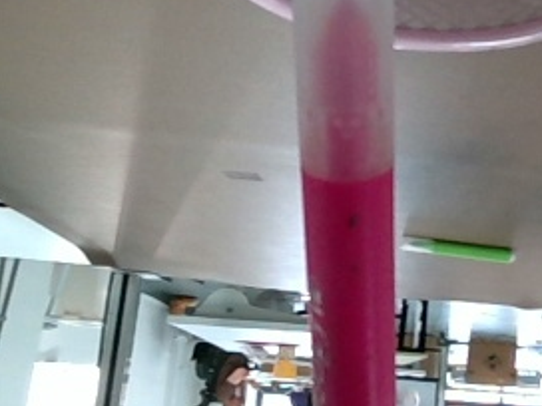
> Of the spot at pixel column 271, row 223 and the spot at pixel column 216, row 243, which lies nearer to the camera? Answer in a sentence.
I'd say the spot at pixel column 271, row 223.
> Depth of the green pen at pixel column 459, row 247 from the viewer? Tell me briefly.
Around 834 mm.
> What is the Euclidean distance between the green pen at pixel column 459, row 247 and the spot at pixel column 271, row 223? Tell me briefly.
Somewhere around 208 mm.
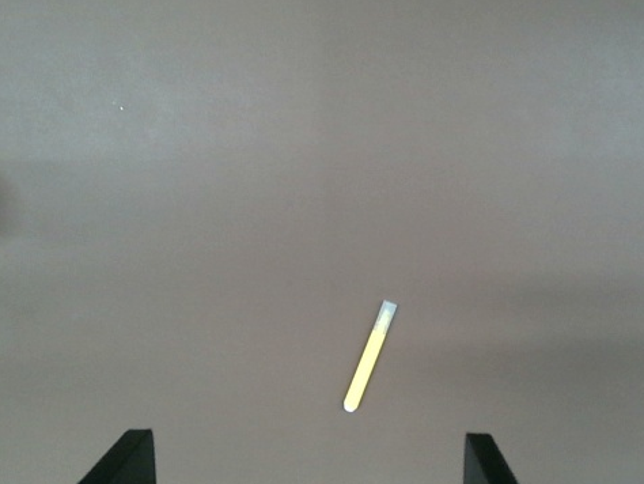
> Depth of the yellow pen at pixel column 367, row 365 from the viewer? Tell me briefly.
Around 580 mm.
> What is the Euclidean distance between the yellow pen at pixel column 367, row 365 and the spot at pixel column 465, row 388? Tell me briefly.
Somewhere around 115 mm.
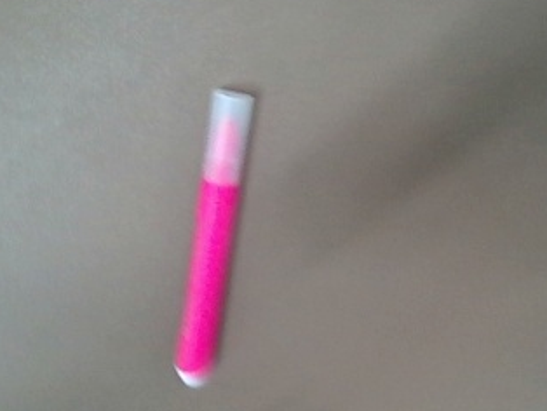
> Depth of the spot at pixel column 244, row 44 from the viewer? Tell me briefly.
Around 274 mm.
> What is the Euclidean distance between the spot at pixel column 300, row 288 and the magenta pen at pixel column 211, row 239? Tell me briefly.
Somewhere around 46 mm.
